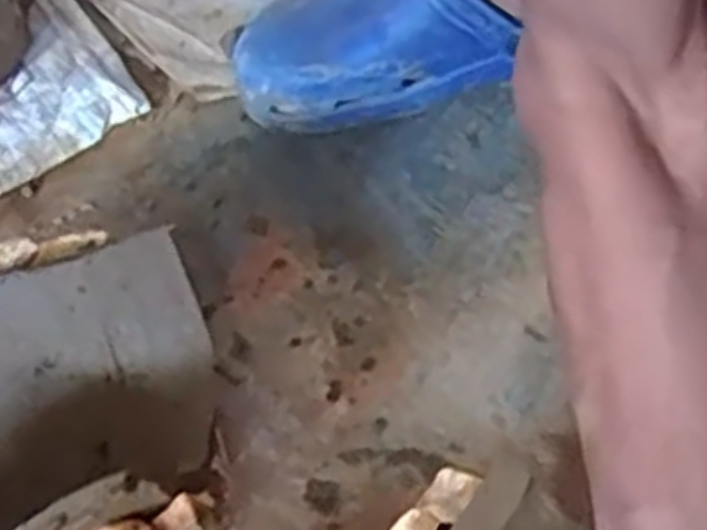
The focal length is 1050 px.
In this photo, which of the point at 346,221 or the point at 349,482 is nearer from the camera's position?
the point at 349,482

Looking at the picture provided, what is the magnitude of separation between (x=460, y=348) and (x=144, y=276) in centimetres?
16.9

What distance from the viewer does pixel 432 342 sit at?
54.9 centimetres

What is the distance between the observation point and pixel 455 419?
0.518m

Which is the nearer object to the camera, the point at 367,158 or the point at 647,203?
the point at 647,203

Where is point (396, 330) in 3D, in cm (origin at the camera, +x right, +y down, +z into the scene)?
(2.3, 3.4, 55.5)

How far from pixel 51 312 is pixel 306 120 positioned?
0.735 ft

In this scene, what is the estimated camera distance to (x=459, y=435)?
51.2 cm

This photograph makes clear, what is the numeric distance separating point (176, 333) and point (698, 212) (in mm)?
238

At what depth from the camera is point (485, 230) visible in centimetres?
59.1

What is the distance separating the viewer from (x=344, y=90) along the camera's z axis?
625 mm

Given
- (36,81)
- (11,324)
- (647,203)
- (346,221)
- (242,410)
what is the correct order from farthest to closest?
(36,81)
(346,221)
(242,410)
(11,324)
(647,203)

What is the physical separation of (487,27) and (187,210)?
206mm

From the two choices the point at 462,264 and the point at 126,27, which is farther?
the point at 126,27

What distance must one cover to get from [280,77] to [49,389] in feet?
0.747

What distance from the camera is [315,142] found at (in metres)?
0.646

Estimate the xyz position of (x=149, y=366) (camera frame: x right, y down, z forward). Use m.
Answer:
(-0.092, 0.046, 0.489)

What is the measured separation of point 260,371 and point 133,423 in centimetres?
8.1

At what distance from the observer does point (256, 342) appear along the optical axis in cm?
55.8

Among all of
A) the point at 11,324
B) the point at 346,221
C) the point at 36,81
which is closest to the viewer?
the point at 11,324

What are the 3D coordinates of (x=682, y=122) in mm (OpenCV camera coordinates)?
(122, -53, 382)

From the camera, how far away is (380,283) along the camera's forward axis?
575mm

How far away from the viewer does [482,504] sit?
1.263 ft
